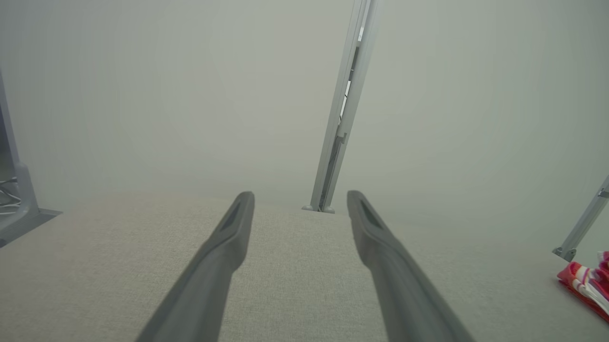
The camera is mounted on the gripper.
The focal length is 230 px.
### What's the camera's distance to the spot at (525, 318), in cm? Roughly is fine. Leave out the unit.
29

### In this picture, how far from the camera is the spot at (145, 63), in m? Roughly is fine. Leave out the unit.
0.61

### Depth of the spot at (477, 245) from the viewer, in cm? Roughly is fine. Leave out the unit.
48

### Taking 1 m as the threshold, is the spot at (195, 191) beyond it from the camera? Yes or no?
no

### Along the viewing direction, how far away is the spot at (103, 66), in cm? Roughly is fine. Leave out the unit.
61

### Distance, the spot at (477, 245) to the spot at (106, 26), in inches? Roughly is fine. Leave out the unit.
41

